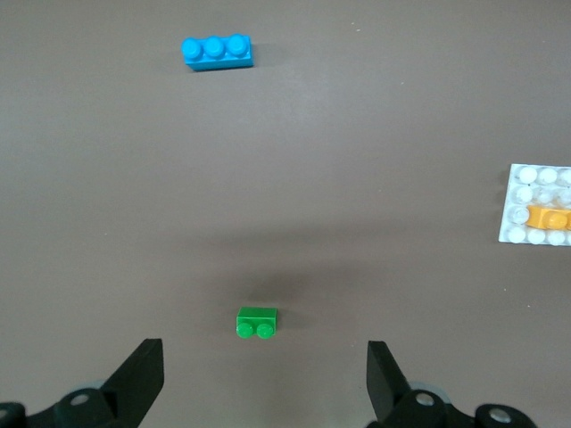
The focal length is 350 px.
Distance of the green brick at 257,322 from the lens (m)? 0.552 m
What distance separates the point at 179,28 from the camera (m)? 0.507 m
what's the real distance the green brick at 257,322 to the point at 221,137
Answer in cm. 29.7 cm
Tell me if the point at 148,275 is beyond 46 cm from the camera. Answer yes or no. Yes
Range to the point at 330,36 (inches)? 20.0 in
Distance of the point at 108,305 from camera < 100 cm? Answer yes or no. Yes
